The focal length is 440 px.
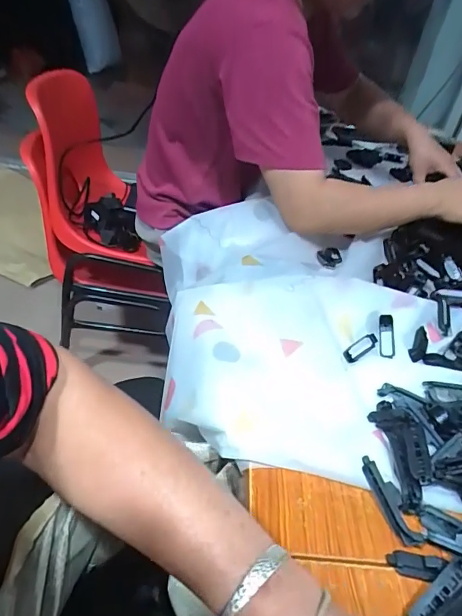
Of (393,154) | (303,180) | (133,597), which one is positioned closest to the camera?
(133,597)

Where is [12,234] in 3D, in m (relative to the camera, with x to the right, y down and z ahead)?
(-0.772, -0.261, 1.552)

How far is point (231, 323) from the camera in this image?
514 mm

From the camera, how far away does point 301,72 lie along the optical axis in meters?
0.570

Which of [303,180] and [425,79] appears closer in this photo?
[303,180]

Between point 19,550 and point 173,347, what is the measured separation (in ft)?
0.827

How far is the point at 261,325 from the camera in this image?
50.3cm

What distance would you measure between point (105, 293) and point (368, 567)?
0.787 meters

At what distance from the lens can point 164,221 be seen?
85.1cm

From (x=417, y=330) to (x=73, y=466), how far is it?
1.383 feet

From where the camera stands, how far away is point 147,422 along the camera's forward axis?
0.308 metres

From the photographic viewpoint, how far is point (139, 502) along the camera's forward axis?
271mm

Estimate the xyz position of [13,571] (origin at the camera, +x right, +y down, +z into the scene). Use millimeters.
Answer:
(-176, 213, 355)

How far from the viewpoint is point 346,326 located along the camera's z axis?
0.516m

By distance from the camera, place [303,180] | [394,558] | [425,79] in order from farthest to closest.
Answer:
[425,79], [303,180], [394,558]

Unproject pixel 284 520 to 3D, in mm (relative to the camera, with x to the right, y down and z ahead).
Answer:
(44, 176, 364)

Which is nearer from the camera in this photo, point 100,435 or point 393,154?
point 100,435

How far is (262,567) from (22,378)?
18.0 cm

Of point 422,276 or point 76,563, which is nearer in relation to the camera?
point 76,563

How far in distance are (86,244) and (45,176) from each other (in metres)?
0.156

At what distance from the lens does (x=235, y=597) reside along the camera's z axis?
24.4 centimetres

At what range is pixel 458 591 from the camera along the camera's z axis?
32.2 cm

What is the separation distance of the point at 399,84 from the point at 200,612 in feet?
7.386
